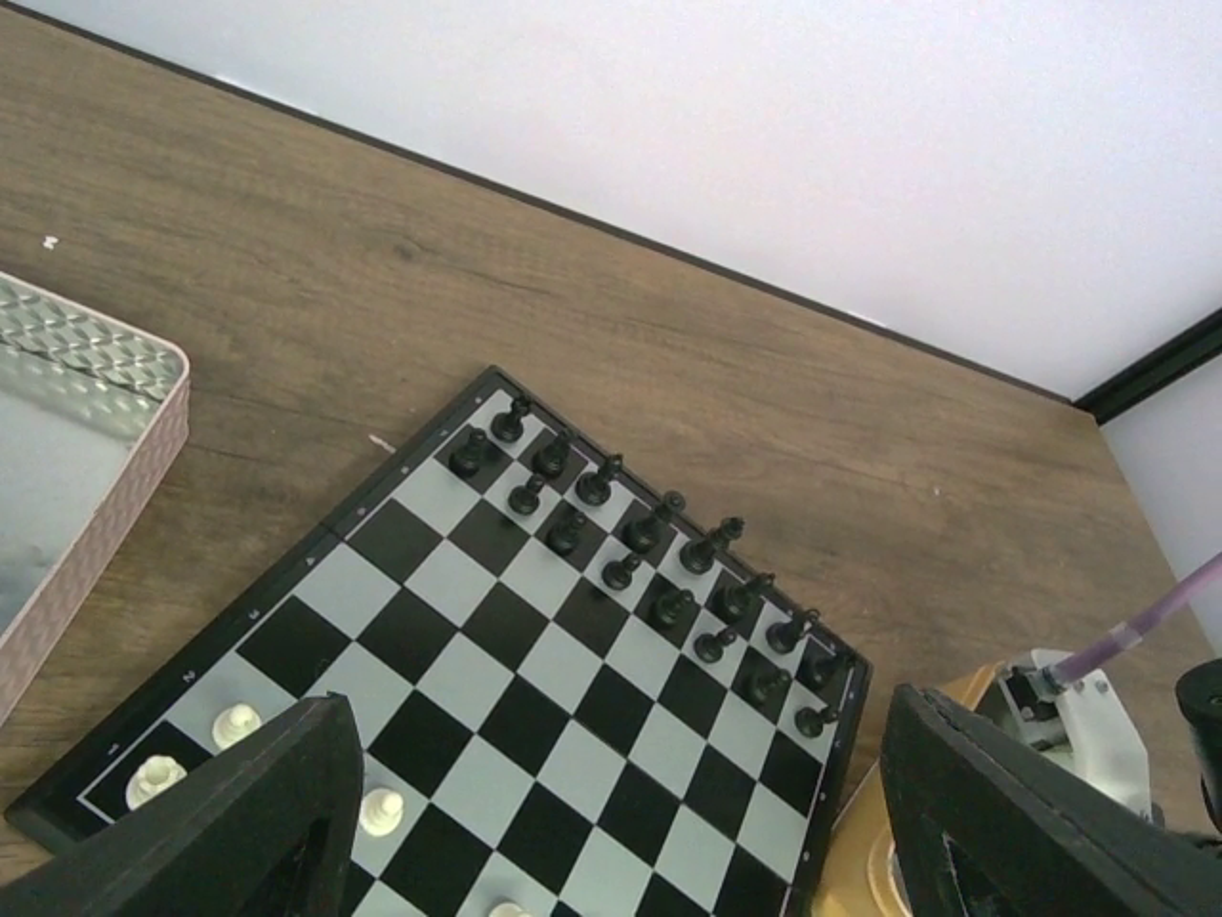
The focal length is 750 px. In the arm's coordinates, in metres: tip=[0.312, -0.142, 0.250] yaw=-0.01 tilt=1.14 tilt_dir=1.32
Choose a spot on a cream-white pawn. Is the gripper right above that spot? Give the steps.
Cream-white pawn: pixel (235, 717)
Where the gripper would land: below the picture
Error right in the picture ≈ -0.046 m
Error up in the picture ≈ 0.057 m
Picture right, in the arm's axes = (cos(yaw), sin(yaw)) = (cos(-0.01), sin(-0.01)) = (1.000, -0.010)
Picture up, in the arm's axes = (-sin(yaw), cos(yaw)) = (0.010, 1.000)
Move = error right × picture right + error up × picture up = -0.046 × (1.000, -0.010) + 0.057 × (0.010, 1.000) = (-0.045, 0.057) m
Target = tip + move = (0.312, -0.142) + (-0.045, 0.057) = (0.267, -0.085) m
Distance to move = √((-0.045)² + 0.057²) = 0.073 m
Lined up (within 0.02 m)? 0.073 ≥ 0.02, so no
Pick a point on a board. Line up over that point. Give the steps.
Board: pixel (583, 768)
Where the gripper would land: below the picture
Error right in the picture ≈ 0.094 m
Error up in the picture ≈ 0.061 m
Picture right, in the arm's axes = (cos(yaw), sin(yaw)) = (cos(-0.01), sin(-0.01)) = (1.000, -0.010)
Picture up, in the arm's axes = (-sin(yaw), cos(yaw)) = (0.010, 1.000)
Move = error right × picture right + error up × picture up = 0.094 × (1.000, -0.010) + 0.061 × (0.010, 1.000) = (0.095, 0.060) m
Target = tip + move = (0.312, -0.142) + (0.095, 0.060) = (0.407, -0.082) m
Distance to move = √(0.095² + 0.060²) = 0.112 m
Lined up before the move (within 0.02 m)? 0.112 ≥ 0.02, so no
